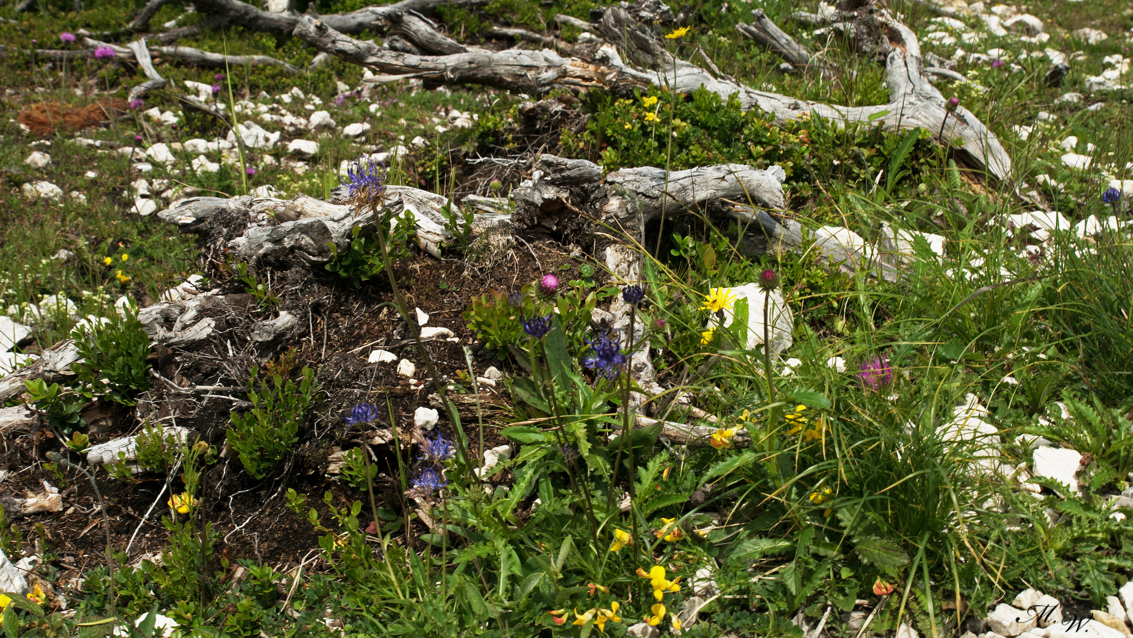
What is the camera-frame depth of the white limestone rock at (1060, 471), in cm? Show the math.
Edge pixels: (1032, 457), (1082, 457)
Physical size across the line of sight: about 17.1 cm
Size in pixels = 1082 - 1032 = 50 px
Focal length: about 660 px
Depth = focal length * physical size / size in pixels = 660 * 17.1 / 50 = 225.7 cm
